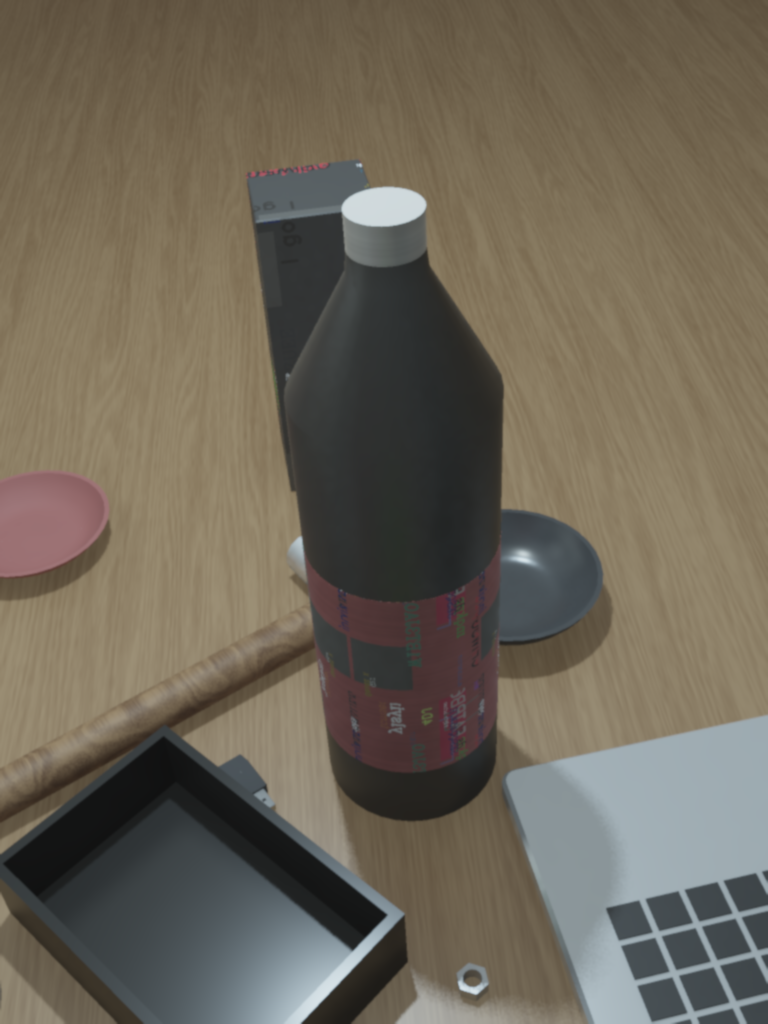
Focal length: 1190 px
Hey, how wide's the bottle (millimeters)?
85
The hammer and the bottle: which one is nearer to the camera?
bottle
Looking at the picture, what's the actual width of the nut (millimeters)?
14
